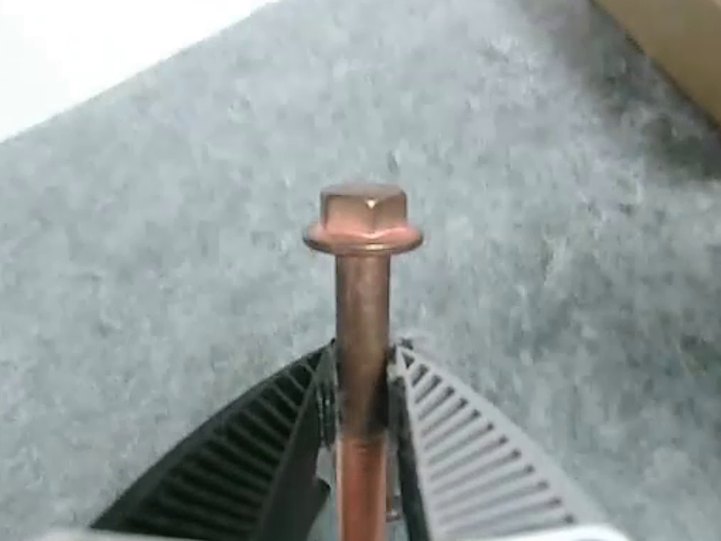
Q1. At what distance from the camera does pixel <30, 185> appear?
1: 29.2 inches 2: 3.8 inches 3: 7.4 inches 4: 14.7 inches
A1. 4

Q2. Is it more than 8 inches from the camera to the copper bolt near <364, 276>?
1: Yes 2: No
A2. 2

Q3. need distance pixel <471, 298> to the copper bolt near <364, 276>
1: 1.3 inches 2: 3.1 inches 3: 2.1 inches 4: 4.8 inches
A3. 4

Q4. How far back from the lens is pixel <670, 143>?
1: 9.4 inches 2: 14.9 inches
A4. 1

Q5. closer to camera: pixel <23, 215> or pixel <471, 298>?
1: pixel <23, 215> 2: pixel <471, 298>
A5. 2

Q6. is pixel <44, 301> closer than 5 inches to the camera
1: No 2: Yes
A6. 1

